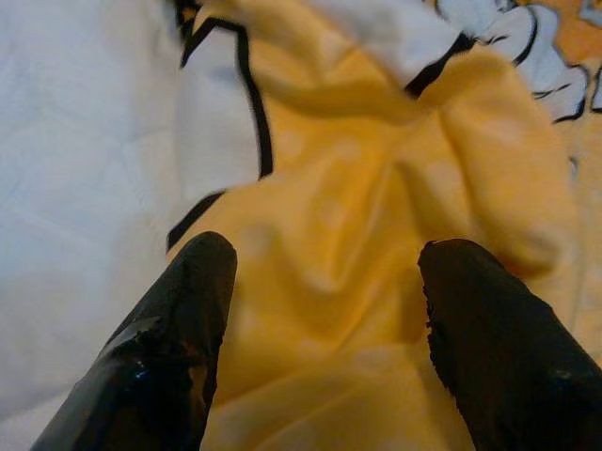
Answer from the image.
i need the depth for pixel 16,264
I need it in centimeters. Format: JSON

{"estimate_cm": 15.4}

What is the distance between the camera and pixel 446,73? I need it in centimeters. Format: JSON

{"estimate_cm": 13.0}

Is pixel 165,211 or pixel 328,206 the nearer one? Format: JSON

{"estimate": "pixel 328,206"}

Tell me which of pixel 277,281 and pixel 364,23 is more distant from the lens. Format: JSON

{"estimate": "pixel 364,23"}

How far is pixel 463,171 from me, looking through this camera? I need it in centimeters. Format: JSON

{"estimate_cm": 11.8}

In the actual world, pixel 328,206 is how far from pixel 446,73? I need it in centimeters. Format: JSON

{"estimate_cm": 6.1}

